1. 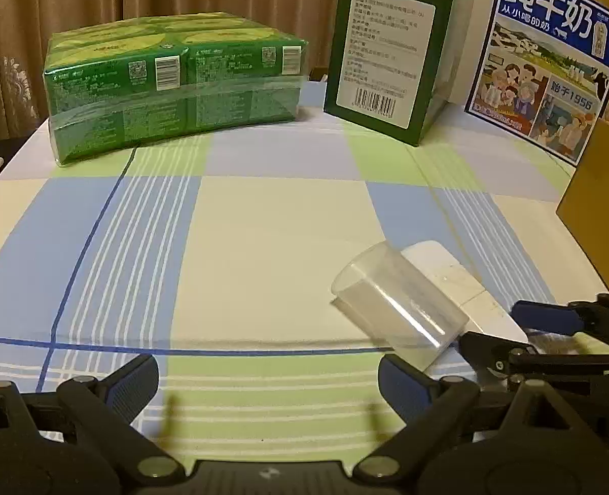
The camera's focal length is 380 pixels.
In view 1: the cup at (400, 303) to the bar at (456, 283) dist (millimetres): 50
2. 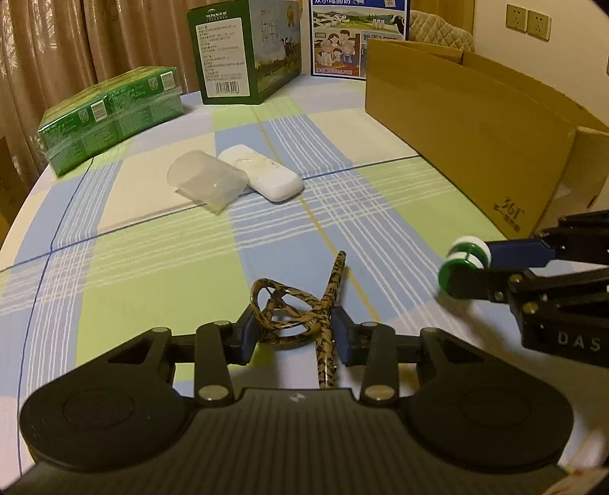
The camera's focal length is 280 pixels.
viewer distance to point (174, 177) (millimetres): 276
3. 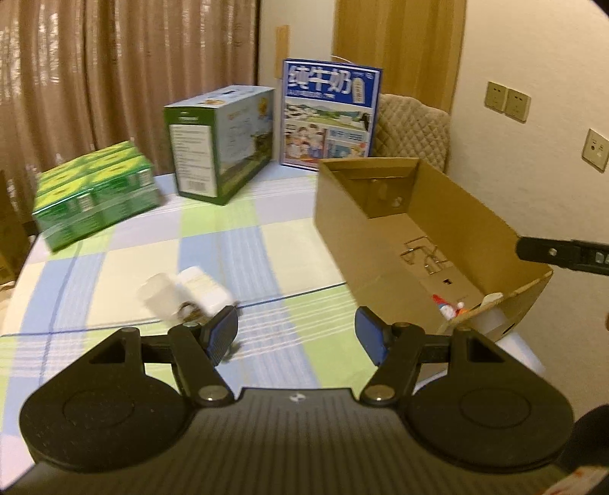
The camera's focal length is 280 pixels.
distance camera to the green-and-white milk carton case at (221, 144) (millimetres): 490
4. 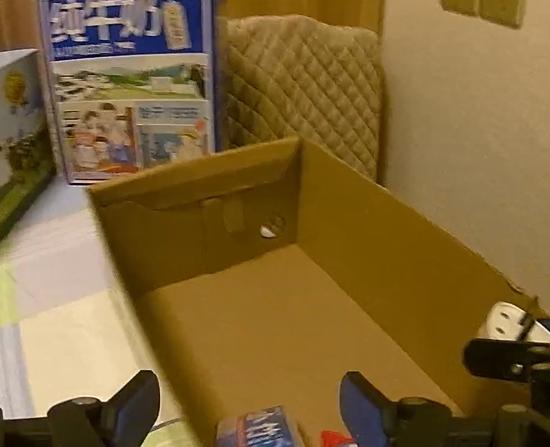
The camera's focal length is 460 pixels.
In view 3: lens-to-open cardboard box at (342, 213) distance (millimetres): 383
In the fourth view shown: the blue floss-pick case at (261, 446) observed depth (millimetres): 269
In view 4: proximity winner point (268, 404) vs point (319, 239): point (268, 404)
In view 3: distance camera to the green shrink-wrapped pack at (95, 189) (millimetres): 426
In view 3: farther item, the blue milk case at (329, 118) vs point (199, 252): blue milk case at (329, 118)
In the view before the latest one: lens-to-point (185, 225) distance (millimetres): 503
